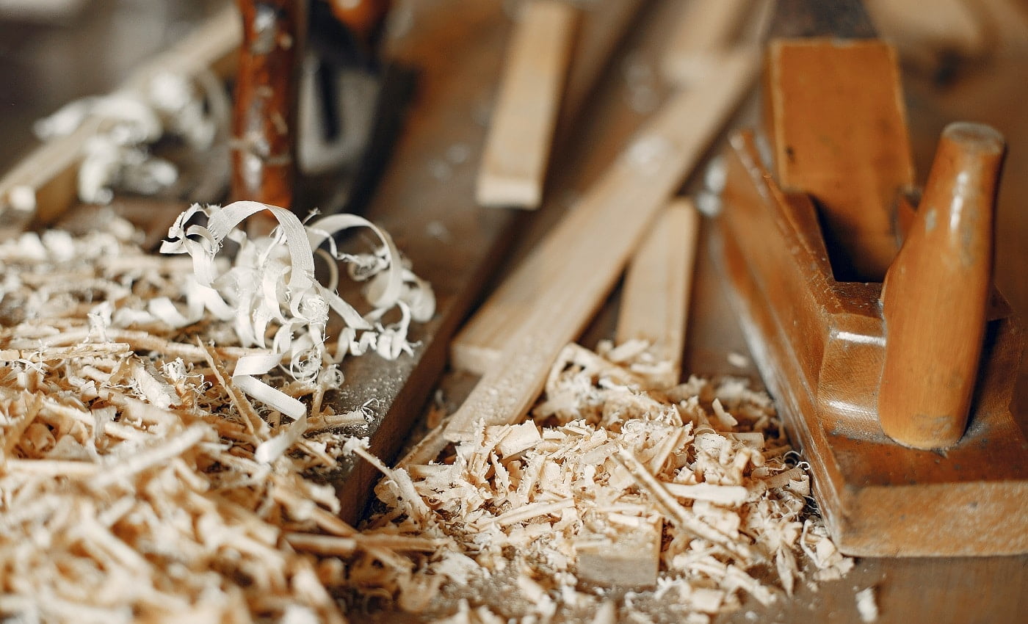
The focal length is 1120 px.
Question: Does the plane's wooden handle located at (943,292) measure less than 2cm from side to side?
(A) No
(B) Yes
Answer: (A) No

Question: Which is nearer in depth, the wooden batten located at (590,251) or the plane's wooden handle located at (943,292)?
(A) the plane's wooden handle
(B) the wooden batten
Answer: (A) the plane's wooden handle

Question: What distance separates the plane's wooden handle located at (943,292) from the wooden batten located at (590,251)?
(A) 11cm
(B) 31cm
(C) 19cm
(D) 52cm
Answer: (C) 19cm

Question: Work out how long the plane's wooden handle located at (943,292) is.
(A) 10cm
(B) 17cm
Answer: (A) 10cm

